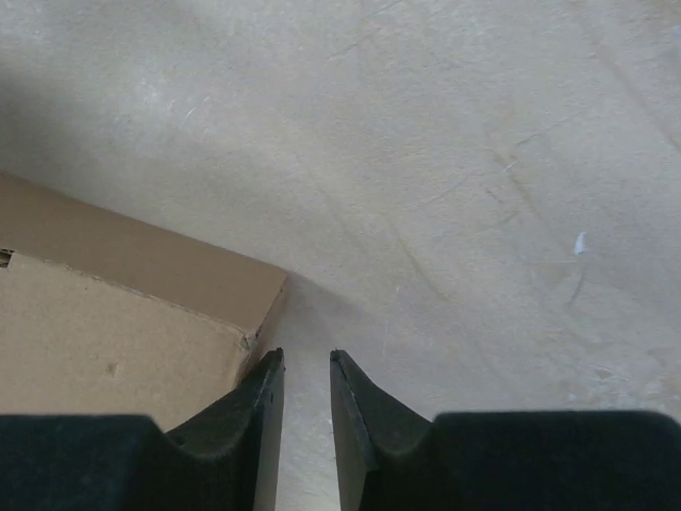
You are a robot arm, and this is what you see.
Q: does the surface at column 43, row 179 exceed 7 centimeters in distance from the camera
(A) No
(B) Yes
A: (B) Yes
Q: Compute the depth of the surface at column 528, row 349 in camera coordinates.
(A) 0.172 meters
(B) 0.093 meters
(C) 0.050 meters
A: (A) 0.172 meters
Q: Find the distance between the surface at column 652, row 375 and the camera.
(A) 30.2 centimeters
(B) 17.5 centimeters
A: (B) 17.5 centimeters
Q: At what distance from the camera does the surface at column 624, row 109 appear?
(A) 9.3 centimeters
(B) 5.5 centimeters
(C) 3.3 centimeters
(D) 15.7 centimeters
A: (D) 15.7 centimeters
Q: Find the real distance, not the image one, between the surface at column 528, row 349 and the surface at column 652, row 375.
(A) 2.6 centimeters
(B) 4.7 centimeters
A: (B) 4.7 centimeters
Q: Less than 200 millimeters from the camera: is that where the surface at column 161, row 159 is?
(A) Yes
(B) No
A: (A) Yes
